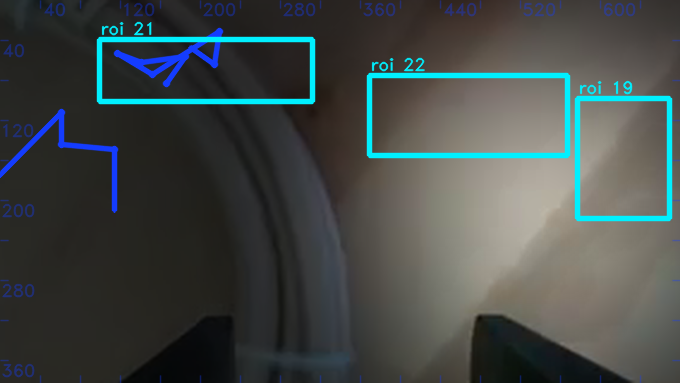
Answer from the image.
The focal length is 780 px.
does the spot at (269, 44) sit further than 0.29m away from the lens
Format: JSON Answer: {"answer": false}
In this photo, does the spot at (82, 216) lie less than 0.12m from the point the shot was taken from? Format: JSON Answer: {"answer": false}
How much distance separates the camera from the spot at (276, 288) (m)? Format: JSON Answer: {"answer_m": 0.149}
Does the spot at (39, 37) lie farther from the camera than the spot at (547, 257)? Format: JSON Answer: {"answer": false}
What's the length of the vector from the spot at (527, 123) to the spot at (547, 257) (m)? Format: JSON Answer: {"answer_m": 0.029}
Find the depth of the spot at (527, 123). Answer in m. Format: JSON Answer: {"answer_m": 0.160}
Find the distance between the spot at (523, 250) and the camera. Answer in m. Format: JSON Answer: {"answer_m": 0.164}
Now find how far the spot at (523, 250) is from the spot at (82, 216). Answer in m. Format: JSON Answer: {"answer_m": 0.090}
